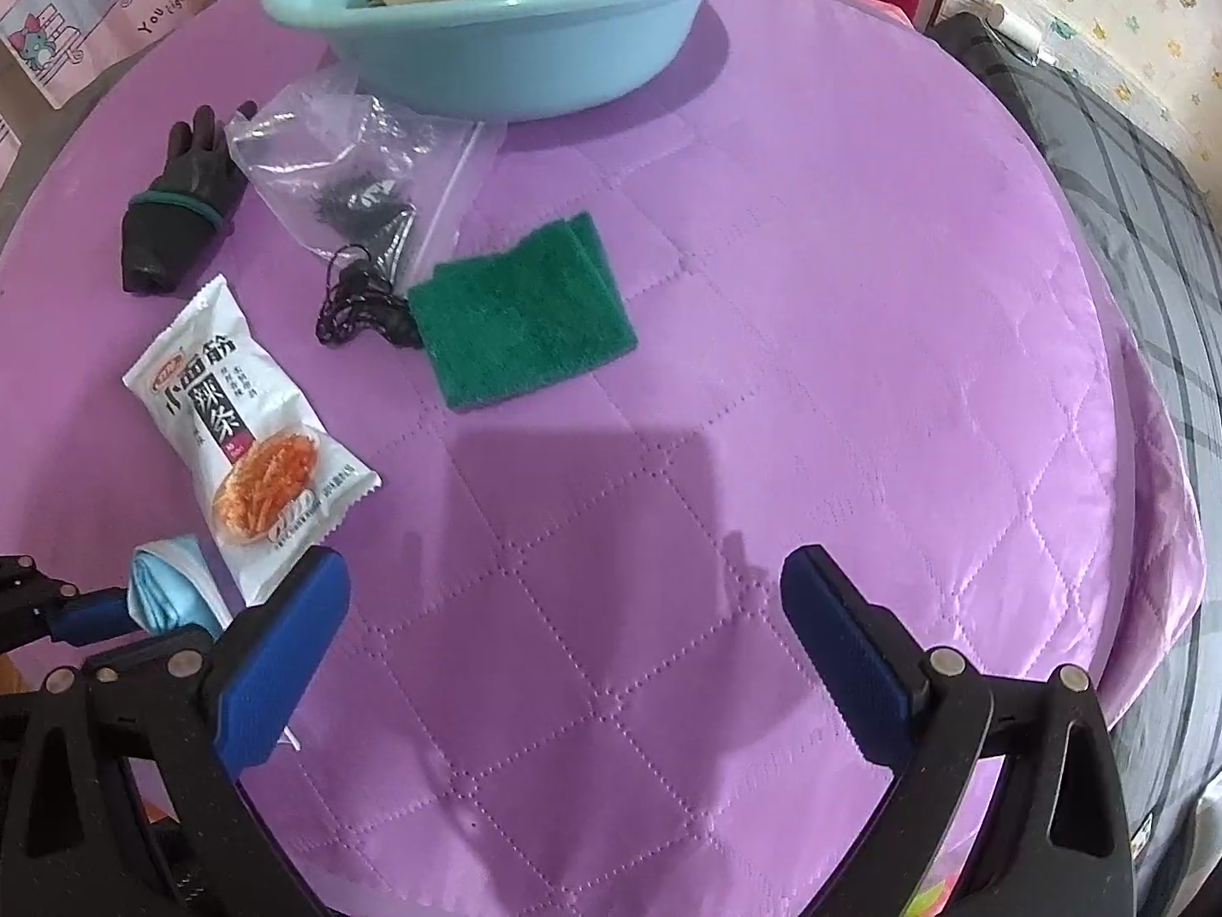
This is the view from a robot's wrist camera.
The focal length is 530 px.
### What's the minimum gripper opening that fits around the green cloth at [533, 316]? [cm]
Probably around 7.4 centimetres.

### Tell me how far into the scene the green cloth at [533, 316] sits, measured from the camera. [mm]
Its depth is about 192 millimetres.

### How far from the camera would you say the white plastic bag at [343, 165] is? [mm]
The depth is 196 millimetres.

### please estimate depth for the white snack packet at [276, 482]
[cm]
17.2 centimetres or so.

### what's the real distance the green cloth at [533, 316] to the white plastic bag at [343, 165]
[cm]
Roughly 10.9 centimetres in a straight line.

